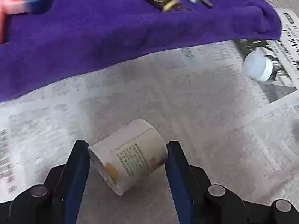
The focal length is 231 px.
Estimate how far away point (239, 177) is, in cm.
13.8
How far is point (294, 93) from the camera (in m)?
0.198
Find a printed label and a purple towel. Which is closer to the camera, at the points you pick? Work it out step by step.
Printed label: at (130, 158), depth ≈ 10.1 cm
Purple towel: at (69, 30), depth ≈ 13.3 cm
Compare the depths: 10.1 < 13.3
Closer to the camera: printed label
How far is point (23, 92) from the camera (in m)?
0.143
